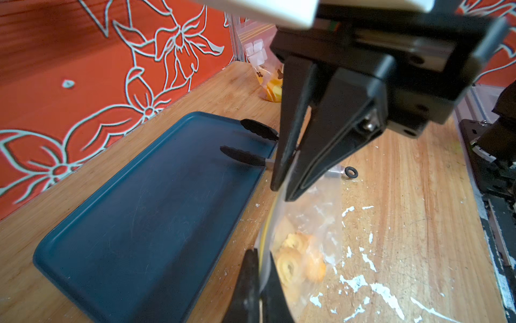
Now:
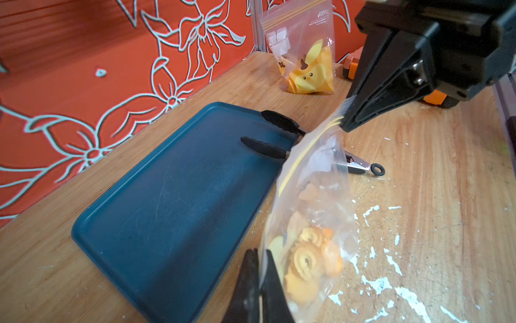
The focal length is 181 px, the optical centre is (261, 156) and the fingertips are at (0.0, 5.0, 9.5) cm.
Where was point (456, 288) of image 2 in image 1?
[423, 278]
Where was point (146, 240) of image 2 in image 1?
[120, 259]
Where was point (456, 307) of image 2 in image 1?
[424, 296]
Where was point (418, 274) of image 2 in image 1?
[390, 269]
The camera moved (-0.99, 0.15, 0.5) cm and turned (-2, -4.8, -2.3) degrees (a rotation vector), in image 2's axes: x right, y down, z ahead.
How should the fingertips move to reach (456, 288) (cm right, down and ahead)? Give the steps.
In image 1: (423, 278)
Lens distortion: small
With the camera's turn undone = (423, 278) rotated by (2, 4.8, 2.3) degrees = (443, 286)
Disparity in x = 443 - 456 = -13 px
Pixels from centre = 443 - 261 = 182 px
Depth = (focal length * move right - pixels from centre * move ahead) / disparity = (181 * (-0.99) - 182 * 0.5) / (-13) = (-179.19 - 91) / (-13) = -270.19 / (-13) = 20.8 cm
Right of the camera ~ 22.5 cm
Down from the camera ~ 14.3 cm
Offset = (right, down, depth) - fingertips = (22.5, 14.3, 20.8) - (0.0, 5.0, 9.5) = (22.5, 9.3, 11.3) cm
Between the fingers? no
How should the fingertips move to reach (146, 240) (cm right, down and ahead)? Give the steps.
In image 1: (120, 259)
Lens distortion: small
With the camera's turn undone = (120, 259) rotated by (2, 4.8, 2.3) degrees = (142, 240)
Disparity in x = 142 - 146 = -4 px, too small to triangulate
Depth ~ 27.2 cm
Right of the camera ~ -17.3 cm
Down from the camera ~ 11.9 cm
Offset = (right, down, depth) - fingertips = (-17.3, 11.9, 27.2) - (0.0, 5.0, 9.5) = (-17.3, 6.9, 17.7) cm
Between the fingers? no
